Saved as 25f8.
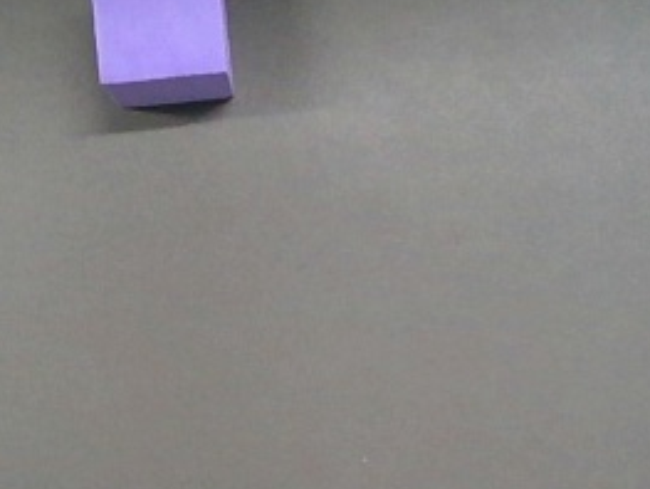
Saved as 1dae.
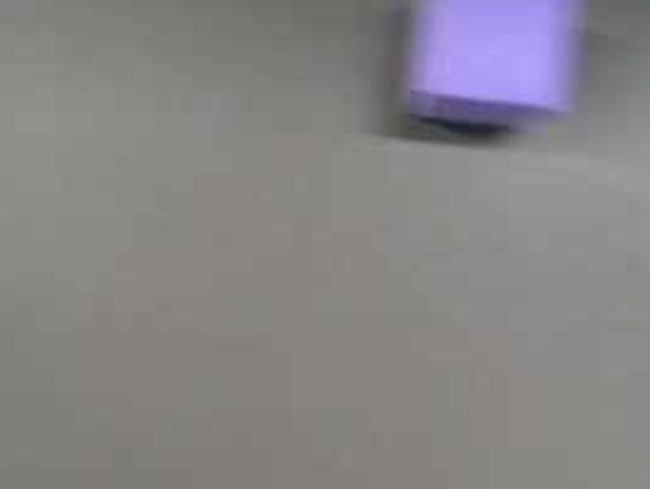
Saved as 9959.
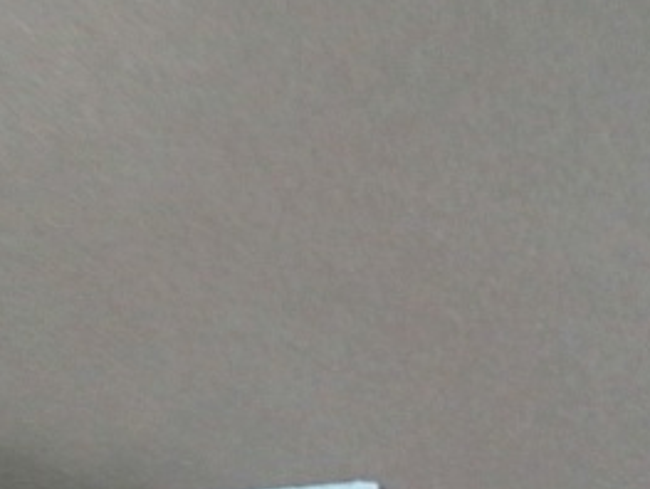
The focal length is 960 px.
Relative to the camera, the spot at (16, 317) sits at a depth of 173 millimeters.
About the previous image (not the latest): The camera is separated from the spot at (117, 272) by 507 millimeters.
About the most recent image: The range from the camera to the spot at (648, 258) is 172 millimeters.
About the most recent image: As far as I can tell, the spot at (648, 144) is 175 millimeters from the camera.
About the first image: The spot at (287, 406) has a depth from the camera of 516 millimeters.
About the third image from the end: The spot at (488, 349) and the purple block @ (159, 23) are 238 millimeters apart.
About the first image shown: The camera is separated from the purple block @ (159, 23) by 460 millimeters.
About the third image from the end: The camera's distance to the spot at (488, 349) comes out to 522 millimeters.
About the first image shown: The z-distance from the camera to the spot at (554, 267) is 525 millimeters.
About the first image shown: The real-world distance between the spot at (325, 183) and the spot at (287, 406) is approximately 122 millimeters.
